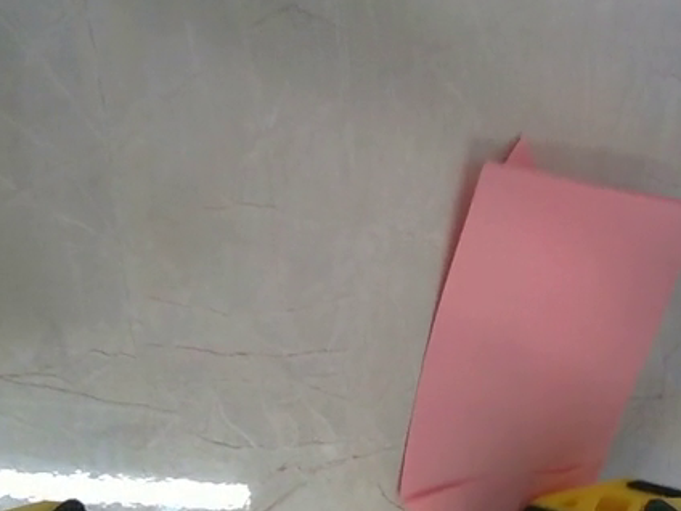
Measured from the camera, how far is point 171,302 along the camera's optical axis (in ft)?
0.44

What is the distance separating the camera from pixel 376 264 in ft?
0.53

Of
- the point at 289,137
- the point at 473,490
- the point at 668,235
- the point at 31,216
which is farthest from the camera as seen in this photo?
the point at 668,235

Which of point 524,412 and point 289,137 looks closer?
point 289,137

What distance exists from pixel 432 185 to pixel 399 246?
18mm

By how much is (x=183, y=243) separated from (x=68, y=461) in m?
0.05

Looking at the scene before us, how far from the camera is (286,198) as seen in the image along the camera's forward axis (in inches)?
5.64

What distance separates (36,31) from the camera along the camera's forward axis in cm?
11.1

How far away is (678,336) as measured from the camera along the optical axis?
0.25 meters

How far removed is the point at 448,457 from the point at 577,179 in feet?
0.31

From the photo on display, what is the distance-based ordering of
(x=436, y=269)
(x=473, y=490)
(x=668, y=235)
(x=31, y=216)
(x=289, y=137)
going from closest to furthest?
(x=31, y=216) → (x=289, y=137) → (x=436, y=269) → (x=473, y=490) → (x=668, y=235)

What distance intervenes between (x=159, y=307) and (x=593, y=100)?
5.43 inches

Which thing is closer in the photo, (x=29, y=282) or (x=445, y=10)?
(x=29, y=282)

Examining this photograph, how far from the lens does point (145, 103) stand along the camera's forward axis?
0.404 feet

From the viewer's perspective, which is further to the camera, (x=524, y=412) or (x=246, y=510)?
(x=524, y=412)

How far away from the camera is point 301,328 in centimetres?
15.3

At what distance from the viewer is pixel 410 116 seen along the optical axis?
0.510 ft

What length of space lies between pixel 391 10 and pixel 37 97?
7.7 cm

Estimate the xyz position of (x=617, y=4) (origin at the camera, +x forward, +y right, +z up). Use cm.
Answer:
(18.3, 8.0, 7.3)

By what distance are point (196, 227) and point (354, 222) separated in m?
0.04

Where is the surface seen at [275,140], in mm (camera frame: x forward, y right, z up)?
(139, -14, 25)

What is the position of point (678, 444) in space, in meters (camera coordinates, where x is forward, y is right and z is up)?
(0.272, 0.151, -0.084)

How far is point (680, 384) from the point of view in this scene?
0.851ft
